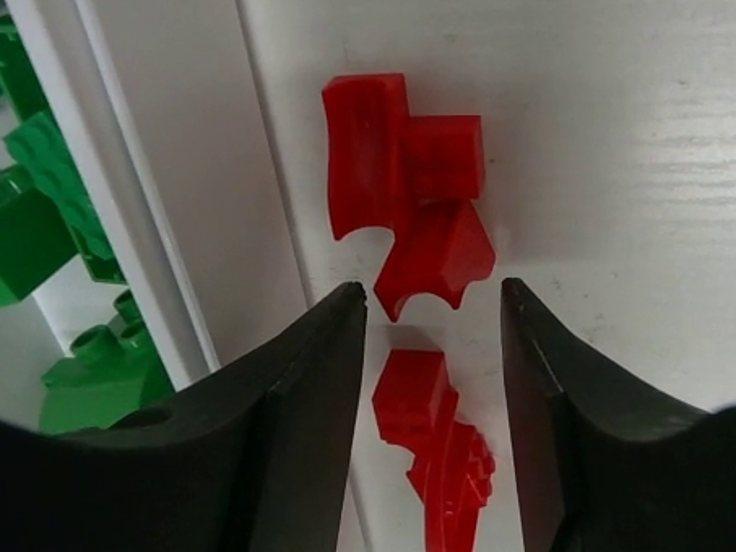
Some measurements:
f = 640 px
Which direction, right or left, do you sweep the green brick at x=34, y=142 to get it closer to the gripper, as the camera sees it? right
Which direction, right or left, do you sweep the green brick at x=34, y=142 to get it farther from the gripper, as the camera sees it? left
